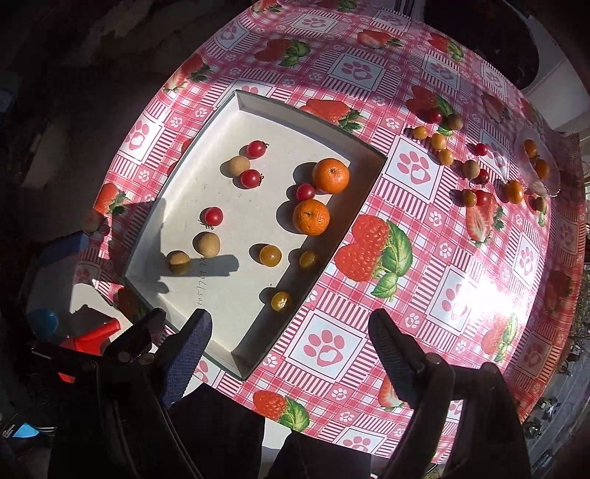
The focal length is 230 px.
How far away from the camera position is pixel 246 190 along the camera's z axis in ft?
0.856

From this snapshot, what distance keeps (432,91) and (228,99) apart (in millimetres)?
314

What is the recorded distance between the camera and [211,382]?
25.7cm

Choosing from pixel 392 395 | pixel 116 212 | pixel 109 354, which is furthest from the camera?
pixel 116 212

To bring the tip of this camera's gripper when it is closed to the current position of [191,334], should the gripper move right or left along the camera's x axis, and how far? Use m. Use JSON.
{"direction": "left", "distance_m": 0.045}

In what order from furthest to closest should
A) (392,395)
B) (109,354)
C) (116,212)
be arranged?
(116,212)
(392,395)
(109,354)

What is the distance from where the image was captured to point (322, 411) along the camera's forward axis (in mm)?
240

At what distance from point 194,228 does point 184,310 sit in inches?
4.18

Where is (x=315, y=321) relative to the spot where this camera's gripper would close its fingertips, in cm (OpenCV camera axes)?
(2.9, 4.4, 12.0)

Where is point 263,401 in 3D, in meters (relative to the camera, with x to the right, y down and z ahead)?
(-0.033, 0.197, 0.249)

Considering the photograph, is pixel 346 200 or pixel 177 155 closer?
pixel 346 200

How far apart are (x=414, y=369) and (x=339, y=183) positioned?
0.193m

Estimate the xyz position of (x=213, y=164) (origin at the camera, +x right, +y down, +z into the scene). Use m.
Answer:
(-0.099, -0.113, 0.269)

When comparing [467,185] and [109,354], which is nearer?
[109,354]

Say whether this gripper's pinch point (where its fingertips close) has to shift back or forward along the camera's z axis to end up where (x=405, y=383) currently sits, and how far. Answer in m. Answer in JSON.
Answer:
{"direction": "back", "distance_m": 0.061}

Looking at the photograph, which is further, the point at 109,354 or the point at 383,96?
the point at 383,96

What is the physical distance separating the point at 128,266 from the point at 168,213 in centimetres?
9.1

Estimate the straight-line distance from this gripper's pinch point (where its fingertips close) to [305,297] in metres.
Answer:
0.088

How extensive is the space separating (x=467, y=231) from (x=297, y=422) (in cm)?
34.0

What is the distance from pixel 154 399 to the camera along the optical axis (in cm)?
5.1

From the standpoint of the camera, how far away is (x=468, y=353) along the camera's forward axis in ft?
0.723

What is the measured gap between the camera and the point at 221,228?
26.2cm

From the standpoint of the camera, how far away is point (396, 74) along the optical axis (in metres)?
0.247

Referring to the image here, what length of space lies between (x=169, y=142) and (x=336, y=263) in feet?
0.961

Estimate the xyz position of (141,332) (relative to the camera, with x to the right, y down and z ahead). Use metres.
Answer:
(-0.080, 0.044, 0.098)

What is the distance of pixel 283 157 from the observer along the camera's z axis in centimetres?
25.8

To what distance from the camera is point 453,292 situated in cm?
22.8
